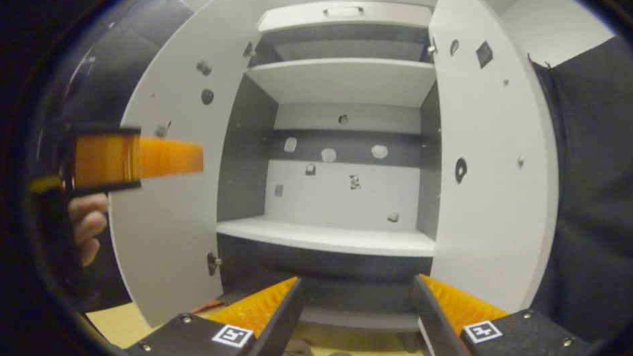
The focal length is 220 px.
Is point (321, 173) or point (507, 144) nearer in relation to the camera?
point (507, 144)

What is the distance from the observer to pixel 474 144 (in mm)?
216

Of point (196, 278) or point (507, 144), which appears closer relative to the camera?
point (507, 144)

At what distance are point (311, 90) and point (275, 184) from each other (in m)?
0.362

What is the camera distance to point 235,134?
20.26 inches

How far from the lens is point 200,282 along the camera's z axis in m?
0.364

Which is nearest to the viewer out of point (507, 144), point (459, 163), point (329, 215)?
point (507, 144)

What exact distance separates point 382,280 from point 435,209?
32.9 centimetres

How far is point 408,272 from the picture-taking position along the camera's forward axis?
561 mm

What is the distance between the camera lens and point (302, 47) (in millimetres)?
584

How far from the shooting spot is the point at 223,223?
48.0 centimetres

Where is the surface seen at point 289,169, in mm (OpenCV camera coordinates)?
(-91, -33, 712)

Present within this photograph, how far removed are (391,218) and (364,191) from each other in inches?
4.93

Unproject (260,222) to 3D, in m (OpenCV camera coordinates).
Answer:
(-0.159, 0.137, 0.579)

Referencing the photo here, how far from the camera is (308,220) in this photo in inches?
26.68

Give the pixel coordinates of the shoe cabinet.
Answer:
[326, 236]

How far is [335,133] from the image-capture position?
2.239 ft

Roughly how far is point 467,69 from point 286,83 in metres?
0.484
